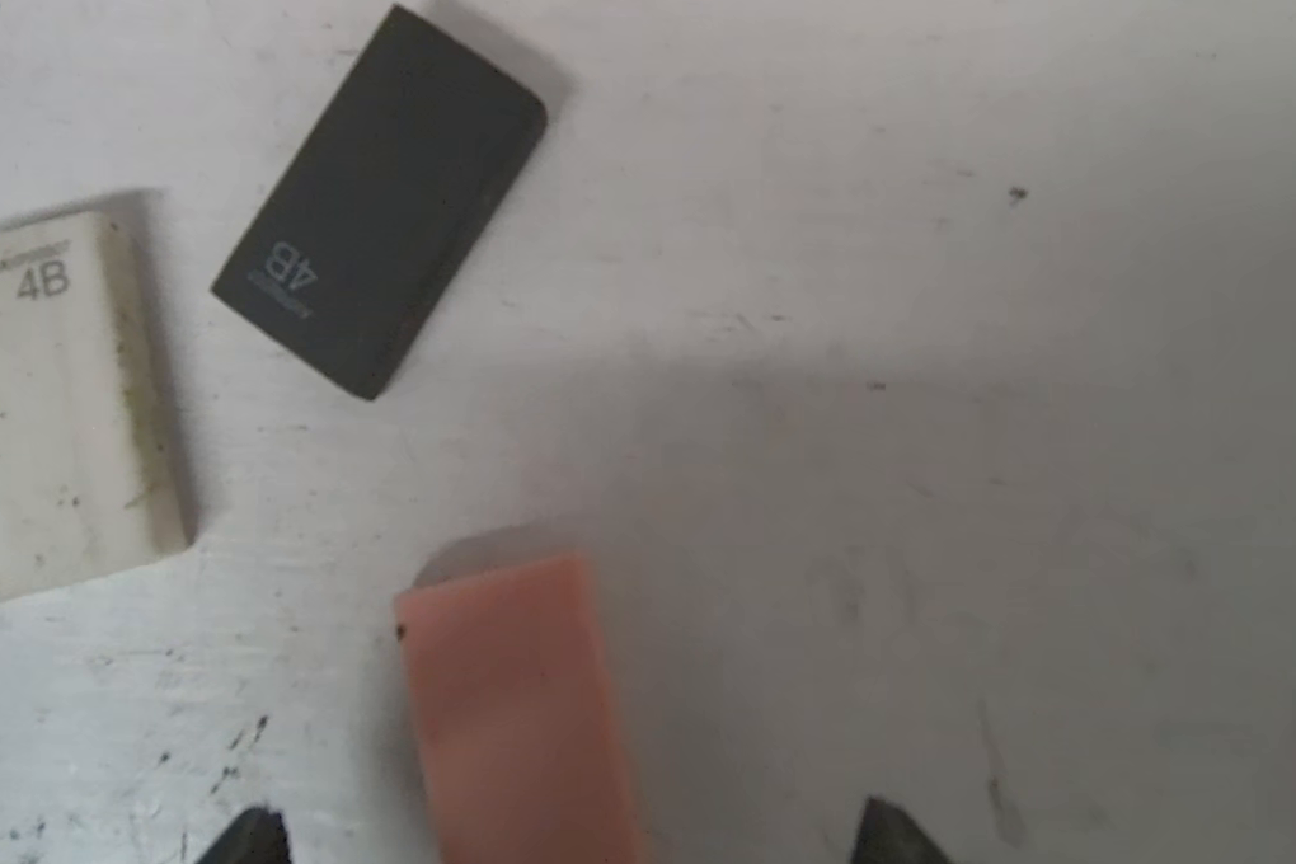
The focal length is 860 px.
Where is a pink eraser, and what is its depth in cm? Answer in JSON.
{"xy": [530, 793], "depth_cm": 10.6}
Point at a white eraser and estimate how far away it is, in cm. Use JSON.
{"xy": [40, 305], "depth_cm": 11.4}
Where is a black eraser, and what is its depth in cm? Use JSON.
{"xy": [386, 195], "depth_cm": 11.4}
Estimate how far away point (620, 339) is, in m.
0.120
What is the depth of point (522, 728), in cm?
10.7
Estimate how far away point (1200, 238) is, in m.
0.118
